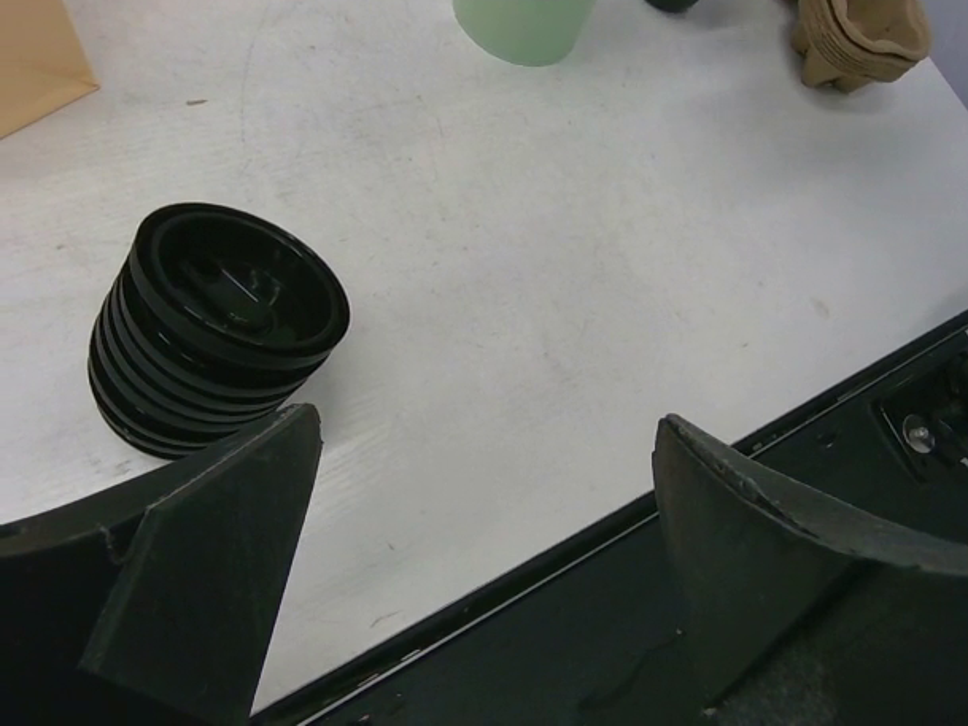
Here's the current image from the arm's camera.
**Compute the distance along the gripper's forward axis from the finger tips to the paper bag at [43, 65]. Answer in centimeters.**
25.4 centimeters

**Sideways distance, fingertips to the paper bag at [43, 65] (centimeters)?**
left: 25.4 centimeters

